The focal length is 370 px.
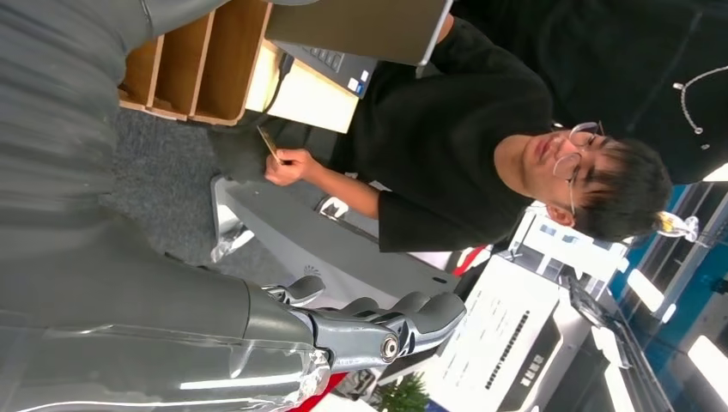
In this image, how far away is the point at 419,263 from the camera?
50.05 inches

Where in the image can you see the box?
[193,64]
